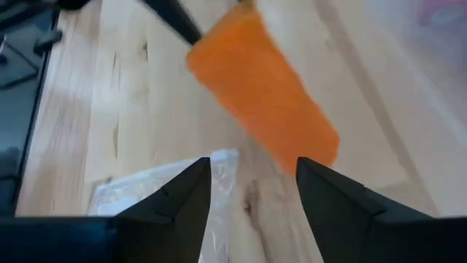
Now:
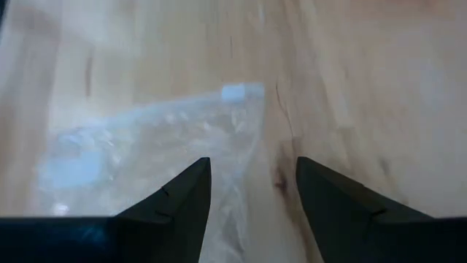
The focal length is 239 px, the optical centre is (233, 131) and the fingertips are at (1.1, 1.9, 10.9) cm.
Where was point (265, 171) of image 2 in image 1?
[238, 201]
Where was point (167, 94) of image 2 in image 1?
[175, 155]
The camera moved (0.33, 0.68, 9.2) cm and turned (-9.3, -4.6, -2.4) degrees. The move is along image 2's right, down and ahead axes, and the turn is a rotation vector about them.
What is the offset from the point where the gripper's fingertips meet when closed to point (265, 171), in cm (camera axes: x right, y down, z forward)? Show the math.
Same point in image 1: (238, 201)
Lens distortion: small
Without the rotation = (238, 201) rotated by (9.3, 4.6, 2.4) degrees = (255, 161)
Parallax in x = 255 - 265 = -10 px
Pixels from centre = 255 - 233 = 22 px
Depth = (focal length · move right - pixels from centre · move ahead) / parallax = (239 · 0.33 - 22 · 9.2) / (-10) = (78.87 - 202.4) / (-10) = -123.53 / (-10) = 12.4 cm
Right of the camera = (x - centre x) · depth / focal length = (265 - 233) · 12.4 / 239 = 1.7 cm
Down from the camera = (y - centre y) · depth / focal length = (171 - 131) · 12.4 / 239 = 2.1 cm
From the fingertips = (right, down, depth) - fingertips = (1.7, 2.1, 12.4) - (1.1, 1.9, 10.9) = (0.6, 0.2, 1.5) cm
Between the fingers? maybe
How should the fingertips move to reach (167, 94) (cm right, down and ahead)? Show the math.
Same point in image 1: (175, 155)
Lens distortion: small
Without the rotation = (175, 155) rotated by (9.3, 4.6, 2.4) degrees = (195, 114)
Parallax in x = 195 - 167 = 28 px
Pixels from centre = 195 - 233 = -38 px
Depth = (focal length · move right - pixels from centre · move ahead) / parallax = (239 · 0.33 - (-38) · 9.2) / 28 = (78.87 - (-349.6)) / 28 = 428.47 / 28 = 15.3 cm
Right of the camera = (x - centre x) · depth / focal length = (167 - 233) · 15.3 / 239 = -4.2 cm
Down from the camera = (y - centre y) · depth / focal length = (94 - 131) · 15.3 / 239 = -2.4 cm
From the fingertips = (right, down, depth) - fingertips = (-4.2, -2.4, 15.3) - (1.1, 1.9, 10.9) = (-5.3, -4.3, 4.4) cm
Between the fingers? no
